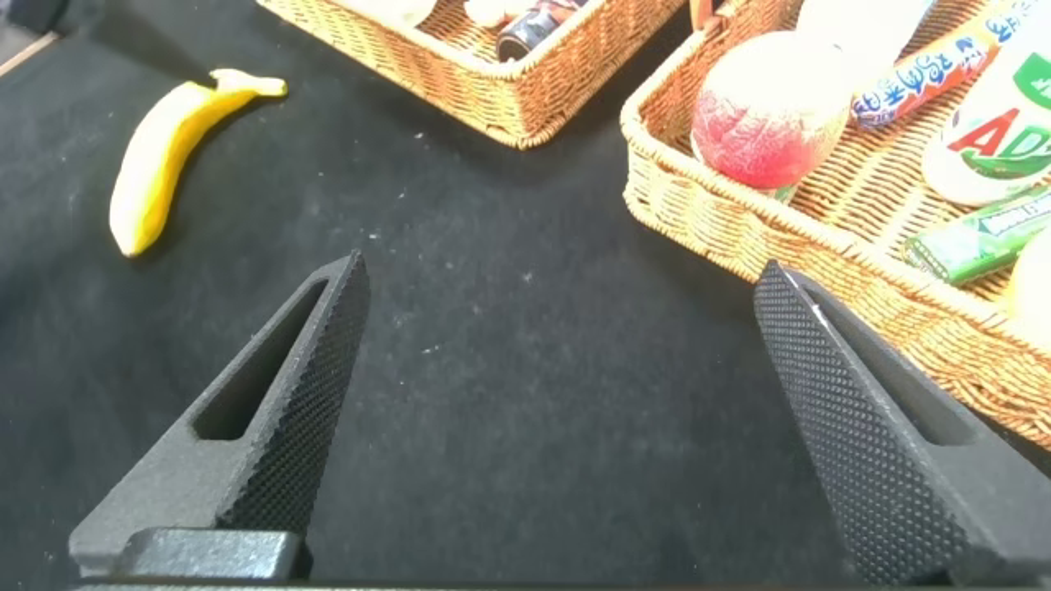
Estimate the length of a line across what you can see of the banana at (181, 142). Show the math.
Actual span ≈ 16.3 cm
Edge pixels: (110, 223), (244, 72)
Apparent span = √((244 - 110)² + (223 - 72)²) = 202 px
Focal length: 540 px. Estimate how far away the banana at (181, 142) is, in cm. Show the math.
Distance = focal length · actual span / apparent span = 540 · 16.3 / 202 = 43.6 cm
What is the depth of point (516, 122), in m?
0.357
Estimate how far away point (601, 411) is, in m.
0.281
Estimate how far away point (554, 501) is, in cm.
26.5
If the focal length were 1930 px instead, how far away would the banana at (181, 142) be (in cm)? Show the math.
Distance = focal length · actual span / apparent span = 1930 · 16.3 / 202 = 155.7 cm
